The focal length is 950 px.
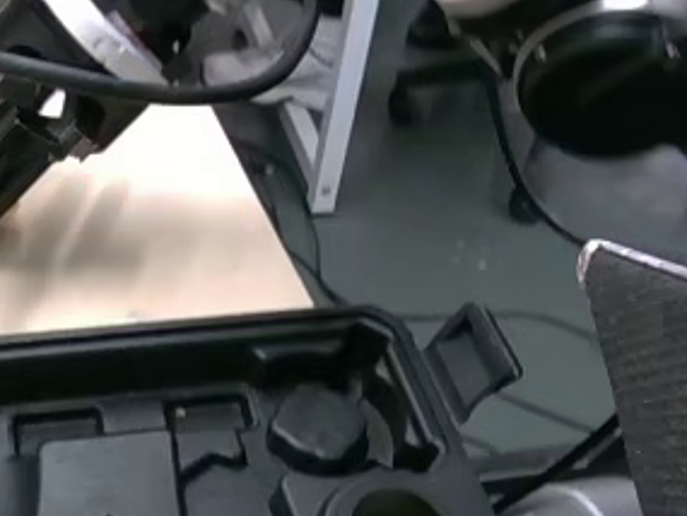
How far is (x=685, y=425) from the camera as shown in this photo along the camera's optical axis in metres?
0.087

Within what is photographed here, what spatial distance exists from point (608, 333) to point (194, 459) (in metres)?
0.201

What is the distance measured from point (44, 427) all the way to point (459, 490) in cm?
13.1

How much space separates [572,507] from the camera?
1.376ft

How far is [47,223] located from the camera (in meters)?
0.397

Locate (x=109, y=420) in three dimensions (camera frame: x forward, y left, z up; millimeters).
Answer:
(297, 76, -52)

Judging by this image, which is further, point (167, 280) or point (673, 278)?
point (167, 280)

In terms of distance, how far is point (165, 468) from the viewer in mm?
276

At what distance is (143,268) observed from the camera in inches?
15.00

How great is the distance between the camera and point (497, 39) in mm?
366

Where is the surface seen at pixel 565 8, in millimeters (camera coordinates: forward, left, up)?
(355, -76, 87)

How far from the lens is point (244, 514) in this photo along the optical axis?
0.276 m

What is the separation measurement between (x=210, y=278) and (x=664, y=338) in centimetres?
30.3

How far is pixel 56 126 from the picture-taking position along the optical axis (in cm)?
33.5

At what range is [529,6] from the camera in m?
0.352

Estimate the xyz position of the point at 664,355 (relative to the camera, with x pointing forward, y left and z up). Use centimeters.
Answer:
(9.1, -2.9, -0.9)

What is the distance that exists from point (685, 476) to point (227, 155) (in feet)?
1.300

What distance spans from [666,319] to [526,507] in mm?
370
